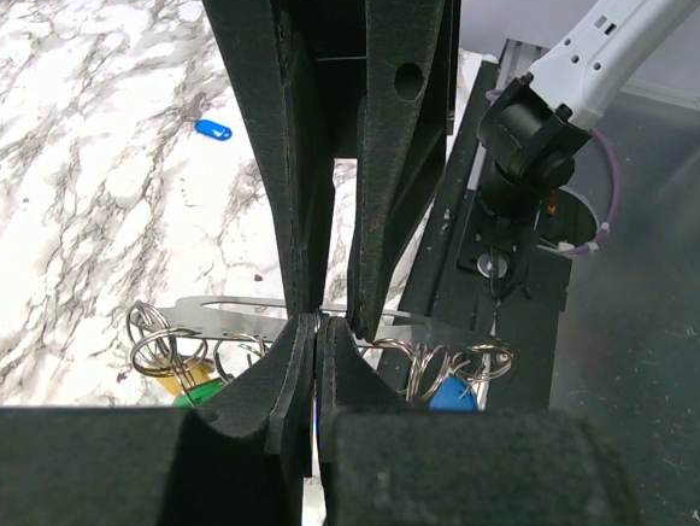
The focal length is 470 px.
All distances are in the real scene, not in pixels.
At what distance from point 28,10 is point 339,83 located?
76.2cm

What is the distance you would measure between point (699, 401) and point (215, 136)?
1.871 ft

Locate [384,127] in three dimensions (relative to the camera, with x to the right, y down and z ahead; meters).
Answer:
(0.010, -0.038, 0.132)

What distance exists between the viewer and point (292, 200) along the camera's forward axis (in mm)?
145

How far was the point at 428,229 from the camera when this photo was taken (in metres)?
0.517

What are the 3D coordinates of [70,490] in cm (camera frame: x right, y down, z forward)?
(-1.9, 1.5, 3.1)

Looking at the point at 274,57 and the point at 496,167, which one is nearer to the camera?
the point at 274,57

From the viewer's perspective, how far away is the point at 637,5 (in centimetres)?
34.8

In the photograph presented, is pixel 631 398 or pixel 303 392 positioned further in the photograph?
pixel 631 398

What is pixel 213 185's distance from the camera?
528 mm

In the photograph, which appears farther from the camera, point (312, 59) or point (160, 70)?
point (160, 70)

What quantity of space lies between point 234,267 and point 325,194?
31.2 cm

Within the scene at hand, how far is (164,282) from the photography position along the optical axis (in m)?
0.461

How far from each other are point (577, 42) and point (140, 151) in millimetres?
463

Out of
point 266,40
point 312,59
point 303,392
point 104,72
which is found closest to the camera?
point 303,392

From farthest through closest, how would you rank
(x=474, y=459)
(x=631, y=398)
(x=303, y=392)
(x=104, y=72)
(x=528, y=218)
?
(x=104, y=72)
(x=528, y=218)
(x=631, y=398)
(x=303, y=392)
(x=474, y=459)

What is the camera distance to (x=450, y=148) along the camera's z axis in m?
0.580

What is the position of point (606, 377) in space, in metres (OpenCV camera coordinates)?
(0.236, 0.105, 0.434)

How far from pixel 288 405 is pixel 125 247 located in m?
0.457

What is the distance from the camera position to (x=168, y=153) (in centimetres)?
54.9

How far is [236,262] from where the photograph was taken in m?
0.477

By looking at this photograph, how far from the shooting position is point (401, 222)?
0.170 meters

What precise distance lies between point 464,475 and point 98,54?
2.497 feet
